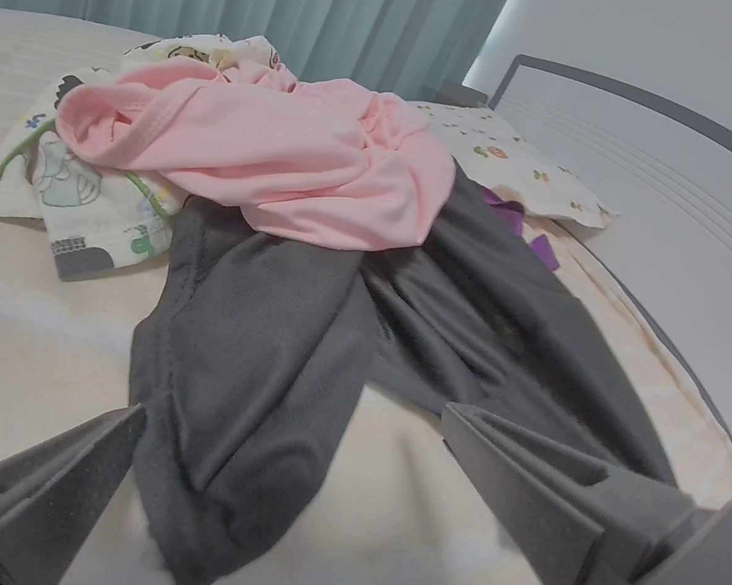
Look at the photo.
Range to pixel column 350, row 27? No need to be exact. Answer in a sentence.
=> Along the camera's viewing axis, pixel column 350, row 27 is 43 inches out.
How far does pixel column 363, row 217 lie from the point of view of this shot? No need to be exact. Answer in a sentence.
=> Looking through the camera, pixel column 363, row 217 is about 6 inches away.
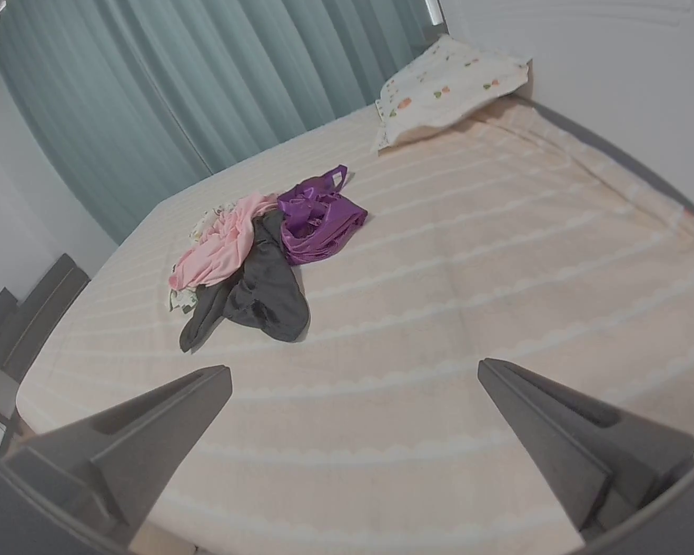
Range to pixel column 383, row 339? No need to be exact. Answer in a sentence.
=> Along the camera's viewing axis, pixel column 383, row 339 is 13 inches out.
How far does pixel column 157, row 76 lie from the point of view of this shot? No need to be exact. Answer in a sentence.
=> Looking through the camera, pixel column 157, row 76 is about 48 inches away.
